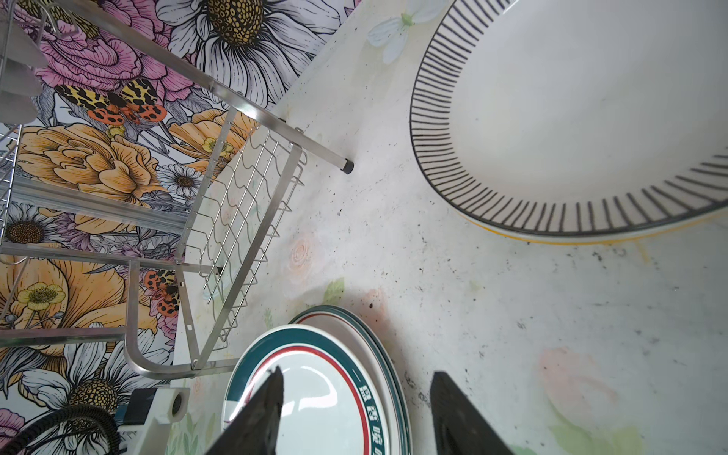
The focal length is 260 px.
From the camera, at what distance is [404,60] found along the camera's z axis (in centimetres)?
30.1

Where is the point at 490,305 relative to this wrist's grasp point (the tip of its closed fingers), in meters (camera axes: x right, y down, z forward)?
(0.102, -0.005, 0.098)

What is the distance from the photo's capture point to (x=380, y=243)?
0.273 meters

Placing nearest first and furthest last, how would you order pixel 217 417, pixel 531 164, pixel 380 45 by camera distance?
pixel 531 164, pixel 380 45, pixel 217 417

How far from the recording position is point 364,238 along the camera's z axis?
291 mm

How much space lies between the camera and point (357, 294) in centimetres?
28.0

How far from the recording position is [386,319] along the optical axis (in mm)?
250

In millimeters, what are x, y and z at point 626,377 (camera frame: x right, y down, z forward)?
(150, 70, 141)

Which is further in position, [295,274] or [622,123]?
[295,274]

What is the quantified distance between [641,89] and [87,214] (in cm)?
101.4

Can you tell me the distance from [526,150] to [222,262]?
56.3cm

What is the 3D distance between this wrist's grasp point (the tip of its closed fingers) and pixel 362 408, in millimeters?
139

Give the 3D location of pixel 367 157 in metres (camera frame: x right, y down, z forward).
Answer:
(0.013, -0.095, 0.312)

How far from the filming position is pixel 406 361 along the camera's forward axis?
0.746ft

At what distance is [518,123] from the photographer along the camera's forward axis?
18.3cm

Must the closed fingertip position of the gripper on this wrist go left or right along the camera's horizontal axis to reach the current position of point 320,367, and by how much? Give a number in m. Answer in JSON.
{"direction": "left", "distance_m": 0.034}

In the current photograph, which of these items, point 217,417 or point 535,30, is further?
point 217,417

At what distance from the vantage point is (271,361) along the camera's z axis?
28.1cm

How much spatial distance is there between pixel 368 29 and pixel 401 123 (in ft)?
0.581

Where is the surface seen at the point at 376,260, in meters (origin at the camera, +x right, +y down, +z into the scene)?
(0.021, 0.019, 0.272)

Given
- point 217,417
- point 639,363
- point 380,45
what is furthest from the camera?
point 217,417

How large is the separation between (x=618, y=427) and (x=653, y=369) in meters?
0.035

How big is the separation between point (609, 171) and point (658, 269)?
5.6 centimetres

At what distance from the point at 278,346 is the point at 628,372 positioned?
269mm

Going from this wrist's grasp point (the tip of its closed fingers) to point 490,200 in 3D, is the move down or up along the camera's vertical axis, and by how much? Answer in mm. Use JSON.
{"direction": "up", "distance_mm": 75}

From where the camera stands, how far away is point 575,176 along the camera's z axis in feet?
0.515
